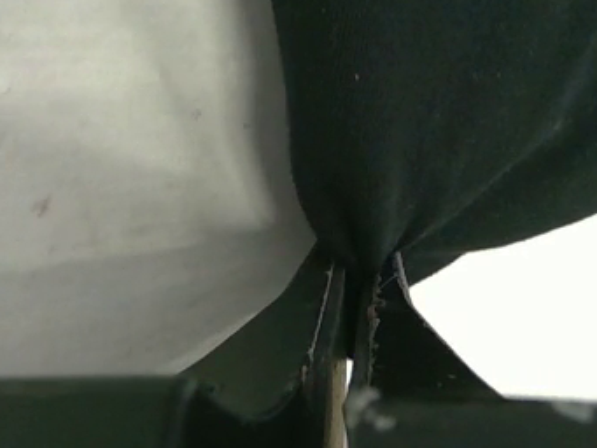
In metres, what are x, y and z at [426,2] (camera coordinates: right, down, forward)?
(0.024, -0.042, 0.128)

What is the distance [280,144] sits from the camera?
0.436 ft

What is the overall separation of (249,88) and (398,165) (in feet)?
0.11

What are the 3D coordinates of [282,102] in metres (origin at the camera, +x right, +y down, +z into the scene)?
(-0.003, -0.023, 0.129)

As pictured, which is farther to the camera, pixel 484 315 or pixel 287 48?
pixel 484 315

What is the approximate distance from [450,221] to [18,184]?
0.10 meters

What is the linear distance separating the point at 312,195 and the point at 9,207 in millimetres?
53

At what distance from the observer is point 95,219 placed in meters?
0.12

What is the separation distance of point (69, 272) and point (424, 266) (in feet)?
0.28

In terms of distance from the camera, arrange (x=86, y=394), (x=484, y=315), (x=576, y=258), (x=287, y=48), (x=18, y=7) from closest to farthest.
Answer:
(x=86, y=394)
(x=18, y=7)
(x=287, y=48)
(x=484, y=315)
(x=576, y=258)

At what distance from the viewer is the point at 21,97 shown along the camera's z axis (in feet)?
0.34

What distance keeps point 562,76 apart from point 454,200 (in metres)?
0.04

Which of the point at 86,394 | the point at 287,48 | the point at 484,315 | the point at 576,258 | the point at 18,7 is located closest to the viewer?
the point at 86,394

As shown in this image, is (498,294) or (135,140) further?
(498,294)

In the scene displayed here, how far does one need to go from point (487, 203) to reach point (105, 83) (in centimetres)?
9.9

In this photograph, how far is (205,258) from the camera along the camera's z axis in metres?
0.13

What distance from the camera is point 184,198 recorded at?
12.5 centimetres

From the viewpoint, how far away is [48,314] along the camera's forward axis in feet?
0.39

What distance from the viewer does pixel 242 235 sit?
13.7 cm

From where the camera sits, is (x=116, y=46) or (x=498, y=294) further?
(x=498, y=294)

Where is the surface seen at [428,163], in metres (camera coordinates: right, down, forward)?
(0.027, -0.013, 0.142)

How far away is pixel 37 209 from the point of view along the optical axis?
0.364 feet

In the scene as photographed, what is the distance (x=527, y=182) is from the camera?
174 mm
